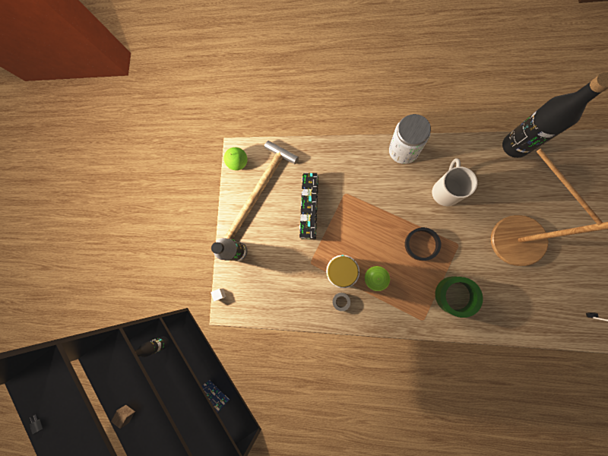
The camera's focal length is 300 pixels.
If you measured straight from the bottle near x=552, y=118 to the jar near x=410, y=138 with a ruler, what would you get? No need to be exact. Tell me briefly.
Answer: Looks like 0.30 metres.
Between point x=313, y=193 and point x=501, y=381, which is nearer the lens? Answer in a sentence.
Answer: Point x=313, y=193 is nearer.
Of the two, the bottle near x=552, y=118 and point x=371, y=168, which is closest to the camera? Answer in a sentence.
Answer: The bottle near x=552, y=118 is closest.
